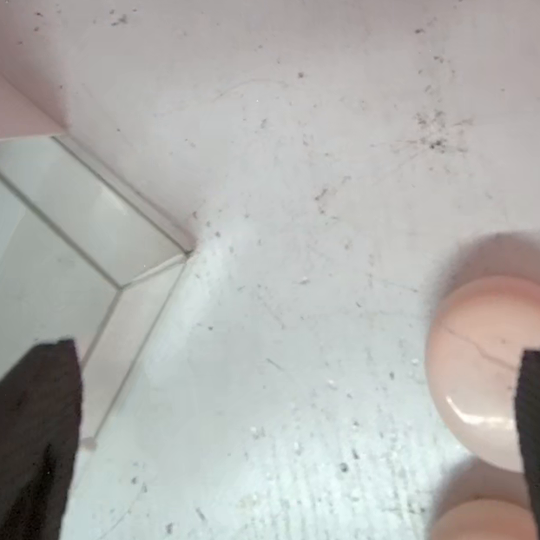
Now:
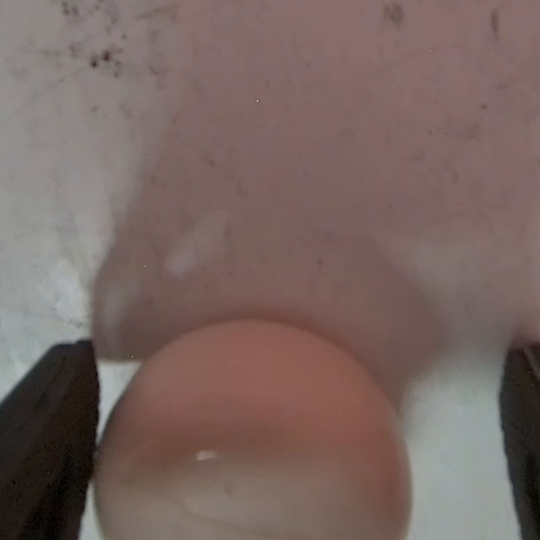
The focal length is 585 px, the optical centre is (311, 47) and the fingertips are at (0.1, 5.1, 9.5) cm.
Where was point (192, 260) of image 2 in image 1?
[478, 252]
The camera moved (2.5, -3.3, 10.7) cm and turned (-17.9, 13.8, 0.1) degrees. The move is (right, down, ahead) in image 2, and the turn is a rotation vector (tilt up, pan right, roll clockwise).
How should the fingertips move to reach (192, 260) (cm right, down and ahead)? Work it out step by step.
Same point in image 1: (478, 252)
Lens distortion: small
With the camera's turn undone = (478, 252) rotated by (17.9, -13.8, -0.1) degrees = (327, 57)
Parallax in y = 57 - 260 = -203 px
Pixels from centre = 57 - 47 = 10 px
Depth = (focal length · move down - pixels from centre · move ahead) / parallax = (585 · (-3.3) - 10 · 10.7) / (-203) = (-1930.5 - 107) / (-203) = -2037.5 / (-203) = 10.0 cm
Right of the camera ≈ -2.0 cm
Down from the camera ≈ 3.4 cm
From the fingertips = (right, down, depth) - fingertips = (-2.0, 3.4, 10.0) - (0.1, 5.1, 9.5) = (-2.1, -1.7, 0.5) cm
Is that point where the fingertips would close? maybe
